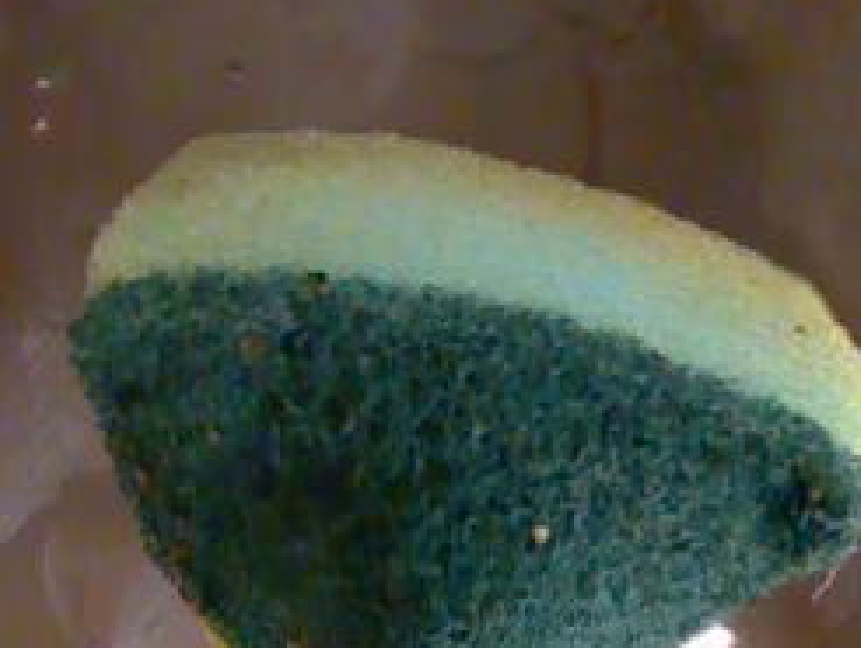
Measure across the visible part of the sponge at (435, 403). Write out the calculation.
True span ≈ 4.6 cm
Edges: (172, 575), (700, 231)
Apparent span = √((700 - 172)² + (575 - 231)²) = 630 px
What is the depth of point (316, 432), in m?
0.075
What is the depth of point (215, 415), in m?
0.076
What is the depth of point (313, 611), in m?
0.080
